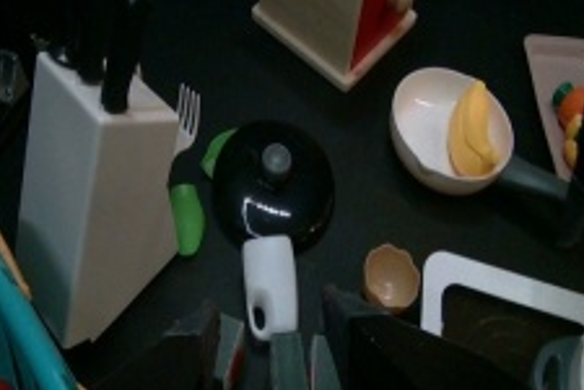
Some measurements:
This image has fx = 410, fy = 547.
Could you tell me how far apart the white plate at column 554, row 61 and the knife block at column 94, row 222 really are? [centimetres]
53.9 centimetres
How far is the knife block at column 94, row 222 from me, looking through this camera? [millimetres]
252 millimetres
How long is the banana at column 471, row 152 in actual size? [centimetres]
7.7 centimetres
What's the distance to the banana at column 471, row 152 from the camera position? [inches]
15.0 inches
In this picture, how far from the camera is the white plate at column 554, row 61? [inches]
19.3 inches
